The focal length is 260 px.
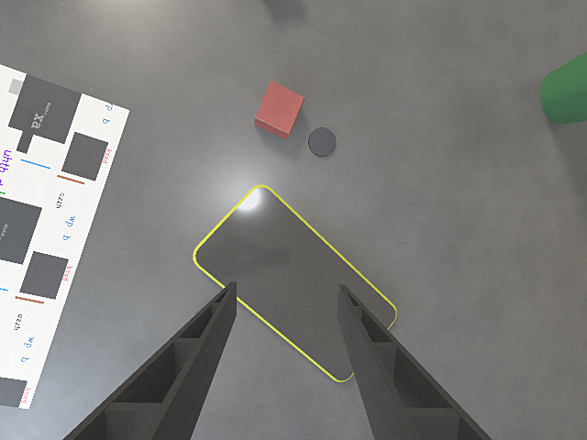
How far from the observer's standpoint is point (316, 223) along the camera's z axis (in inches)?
8.32

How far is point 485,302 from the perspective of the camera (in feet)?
0.81

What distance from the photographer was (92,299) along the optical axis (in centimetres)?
18.0

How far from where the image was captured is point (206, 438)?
197 mm

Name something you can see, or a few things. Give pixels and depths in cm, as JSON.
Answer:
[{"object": "coin", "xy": [322, 142], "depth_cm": 20.9}, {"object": "block", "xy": [279, 110], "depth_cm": 18.9}, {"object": "phone", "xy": [288, 277], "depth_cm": 19.9}]

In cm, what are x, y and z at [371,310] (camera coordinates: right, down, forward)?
(6.4, 7.4, 21.4)

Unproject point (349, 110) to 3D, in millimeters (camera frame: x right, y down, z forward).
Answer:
(46, -90, 216)

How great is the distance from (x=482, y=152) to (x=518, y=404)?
0.814ft

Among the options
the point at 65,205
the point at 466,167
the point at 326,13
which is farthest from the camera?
the point at 466,167

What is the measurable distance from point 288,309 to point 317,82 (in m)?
0.18

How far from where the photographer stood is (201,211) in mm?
193

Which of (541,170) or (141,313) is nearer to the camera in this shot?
(141,313)

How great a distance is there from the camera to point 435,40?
0.757 ft

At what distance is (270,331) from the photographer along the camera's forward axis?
0.20m

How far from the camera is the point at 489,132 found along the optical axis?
0.24m

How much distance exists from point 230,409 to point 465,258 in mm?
237

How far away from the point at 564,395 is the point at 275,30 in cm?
44.3

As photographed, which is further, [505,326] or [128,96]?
[505,326]
